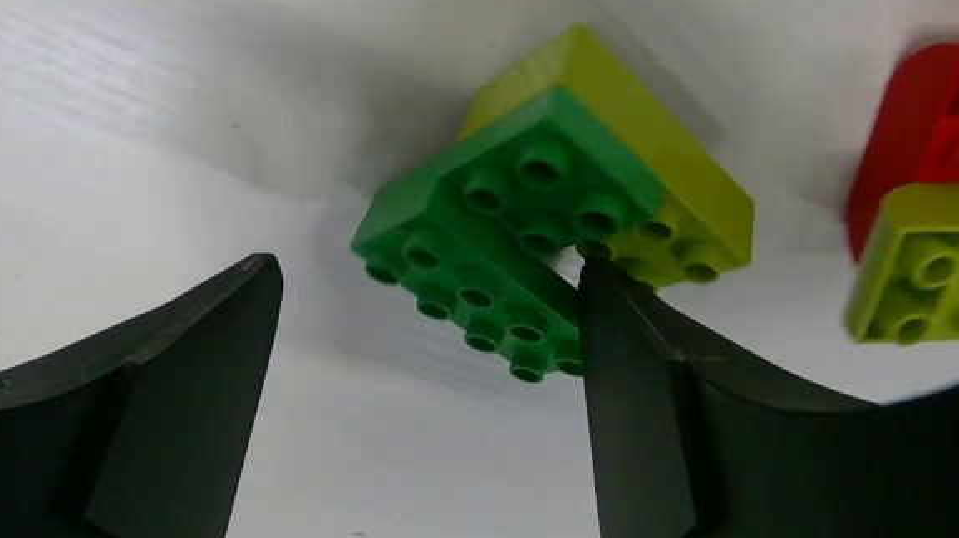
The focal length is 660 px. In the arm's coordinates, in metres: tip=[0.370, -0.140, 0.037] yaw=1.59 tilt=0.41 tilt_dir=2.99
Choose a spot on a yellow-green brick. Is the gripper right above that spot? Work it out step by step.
Yellow-green brick: at (911, 298)
Where the gripper would land: (413, 271)
Error right in the image ~ 0.107 m
Error up in the image ~ 0.000 m
Image right, in the arm's axes = (cos(yaw), sin(yaw)) = (cos(1.59), sin(1.59)) = (-0.019, 1.000)
Image up, in the arm's axes = (-sin(yaw), cos(yaw)) = (-1.000, -0.019)
Move = error right * image right + error up * image up = 0.107 * (-0.019, 1.000) + 0.000 * (-1.000, -0.019) = (-0.002, 0.107) m
Target = tip + move = (0.370, -0.140) + (-0.002, 0.107) = (0.368, -0.033) m
Distance to move = sqrt((-0.002)**2 + 0.107**2) = 0.107 m
Lined up (within 0.02 m)? 0.107 >= 0.02, so no
